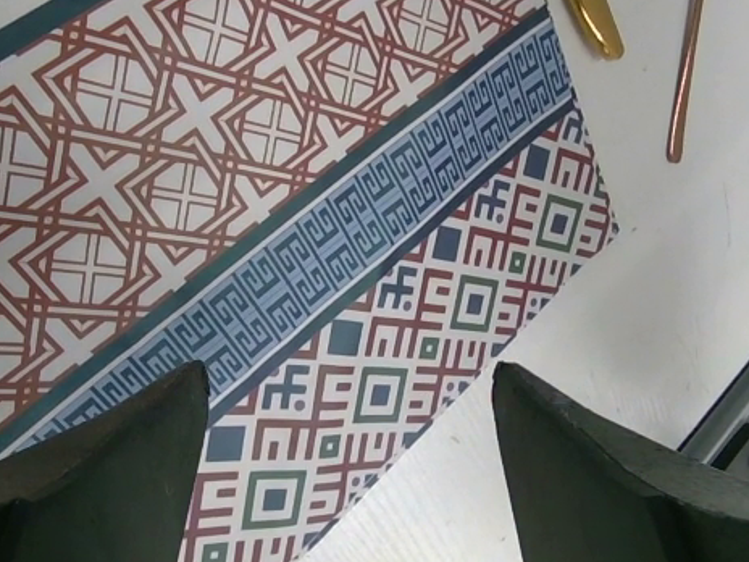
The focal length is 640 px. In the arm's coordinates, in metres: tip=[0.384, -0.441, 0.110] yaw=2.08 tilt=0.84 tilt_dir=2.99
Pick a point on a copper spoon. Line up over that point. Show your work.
Copper spoon: at (677, 134)
Where the gripper would land: (207, 297)
Error right in the picture ≈ 0.269 m
Error up in the picture ≈ 0.055 m
Picture right, in the arm's axes = (cos(yaw), sin(yaw)) = (cos(2.08), sin(2.08)) = (-0.487, 0.873)
Picture up, in the arm's axes = (-sin(yaw), cos(yaw)) = (-0.873, -0.487)
Move = error right · picture right + error up · picture up = 0.269 · (-0.487, 0.873) + 0.055 · (-0.873, -0.487) = (-0.179, 0.208) m
Target = tip + move = (0.384, -0.441) + (-0.179, 0.208) = (0.205, -0.233) m
Distance to move = √((-0.179)² + 0.208²) = 0.274 m
Lined up before moving (within 0.02 m)? 0.274 ≥ 0.02, so no
